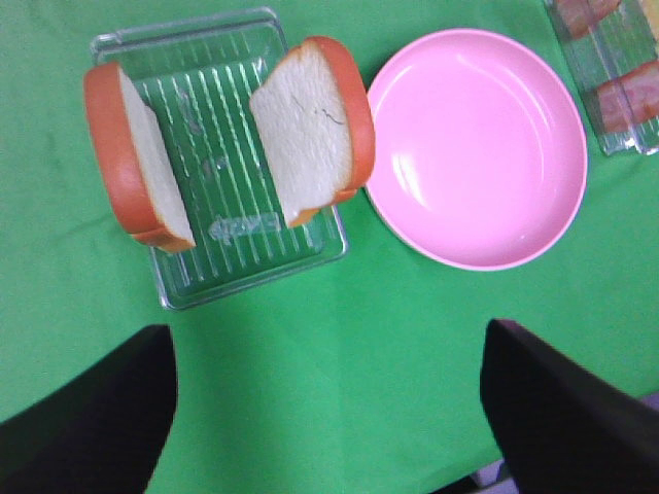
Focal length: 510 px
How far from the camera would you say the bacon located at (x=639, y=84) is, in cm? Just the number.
42.8
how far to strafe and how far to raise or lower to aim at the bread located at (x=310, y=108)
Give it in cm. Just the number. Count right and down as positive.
[-0.8, -2.7]
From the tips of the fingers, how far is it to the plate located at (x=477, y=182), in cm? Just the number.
36.0
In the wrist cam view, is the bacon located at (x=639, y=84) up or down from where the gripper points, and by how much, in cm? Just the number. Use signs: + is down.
-3.0
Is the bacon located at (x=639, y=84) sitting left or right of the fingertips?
right
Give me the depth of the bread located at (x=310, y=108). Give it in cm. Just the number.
31.9
